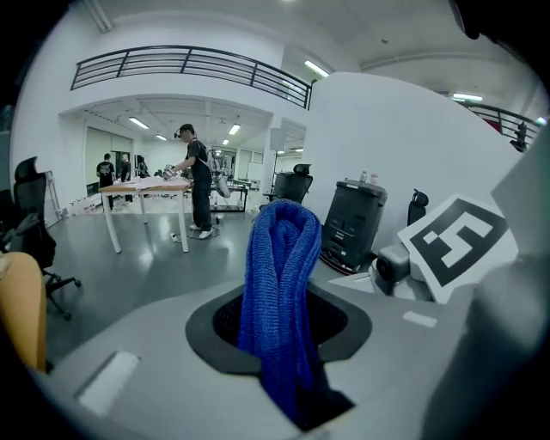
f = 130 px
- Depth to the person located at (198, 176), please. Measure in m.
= 1.53
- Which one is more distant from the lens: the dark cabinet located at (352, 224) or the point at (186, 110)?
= point at (186, 110)
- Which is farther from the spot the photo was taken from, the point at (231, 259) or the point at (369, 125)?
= point at (369, 125)
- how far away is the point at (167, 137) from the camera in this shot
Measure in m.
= 4.03
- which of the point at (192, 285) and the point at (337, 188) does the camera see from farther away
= point at (337, 188)
